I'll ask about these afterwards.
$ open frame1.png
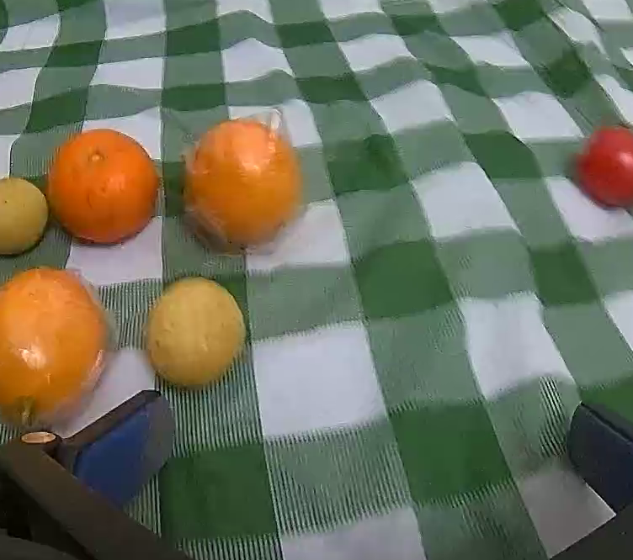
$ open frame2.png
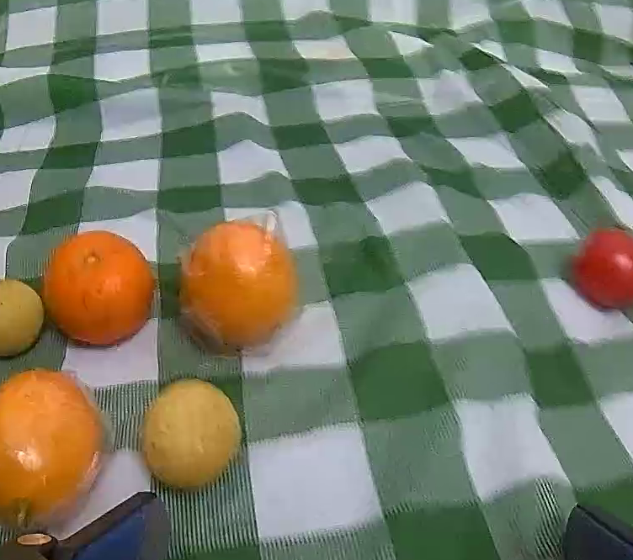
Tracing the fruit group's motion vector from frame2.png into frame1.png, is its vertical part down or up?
up
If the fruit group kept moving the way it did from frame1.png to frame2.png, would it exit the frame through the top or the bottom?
the bottom
